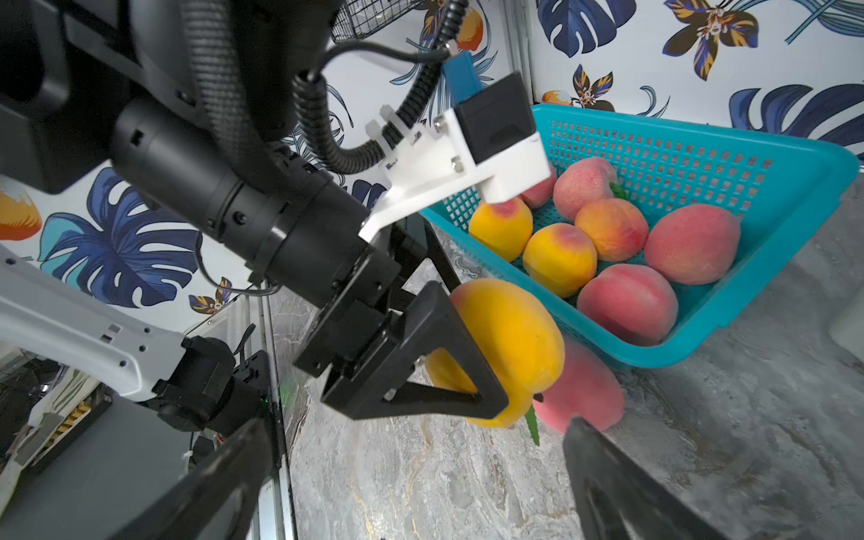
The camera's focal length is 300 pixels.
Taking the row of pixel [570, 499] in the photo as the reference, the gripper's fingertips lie above it.
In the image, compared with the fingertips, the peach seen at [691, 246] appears higher.
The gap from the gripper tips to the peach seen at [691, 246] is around 32.4 cm.
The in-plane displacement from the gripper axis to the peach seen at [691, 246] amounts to 25.4 cm to the right and 2.5 cm down.
